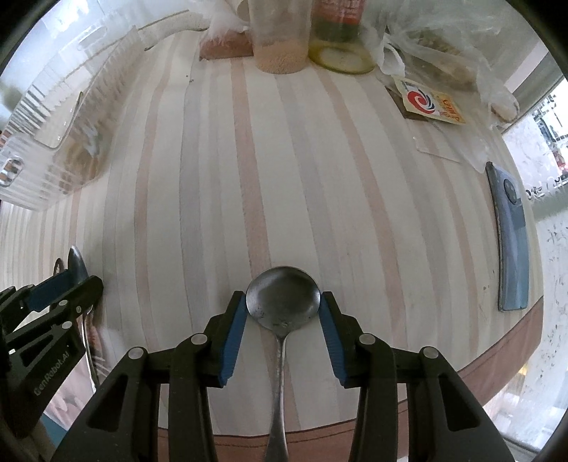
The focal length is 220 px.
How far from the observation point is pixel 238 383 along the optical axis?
0.115m

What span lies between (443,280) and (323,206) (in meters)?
0.105

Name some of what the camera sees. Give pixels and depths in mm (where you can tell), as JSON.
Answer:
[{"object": "duller round-bowled spoon", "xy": [283, 299], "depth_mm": 110}, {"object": "blue-grey phone", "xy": [509, 235]}, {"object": "printed packet", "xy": [430, 103], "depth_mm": 151}]

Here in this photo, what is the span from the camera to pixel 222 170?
13.9cm

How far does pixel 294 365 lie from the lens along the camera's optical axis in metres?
0.118

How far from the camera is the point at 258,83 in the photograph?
156 millimetres

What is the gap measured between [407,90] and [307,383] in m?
0.262

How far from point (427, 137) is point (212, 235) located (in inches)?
7.78

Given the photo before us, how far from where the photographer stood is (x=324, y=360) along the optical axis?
0.388 feet

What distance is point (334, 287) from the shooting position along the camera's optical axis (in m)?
0.127

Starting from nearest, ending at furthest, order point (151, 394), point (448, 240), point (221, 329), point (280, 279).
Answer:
point (151, 394) → point (221, 329) → point (280, 279) → point (448, 240)

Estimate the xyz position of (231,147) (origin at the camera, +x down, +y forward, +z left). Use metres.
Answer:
(-0.067, 0.143, 0.037)

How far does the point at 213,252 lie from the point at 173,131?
10.9cm

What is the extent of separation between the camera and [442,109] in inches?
5.98

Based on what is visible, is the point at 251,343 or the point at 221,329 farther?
the point at 251,343

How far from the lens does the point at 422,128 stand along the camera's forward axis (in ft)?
0.499

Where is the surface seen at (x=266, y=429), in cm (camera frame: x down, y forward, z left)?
(12.7, 10.8, 1.2)

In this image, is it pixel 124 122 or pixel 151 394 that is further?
pixel 124 122
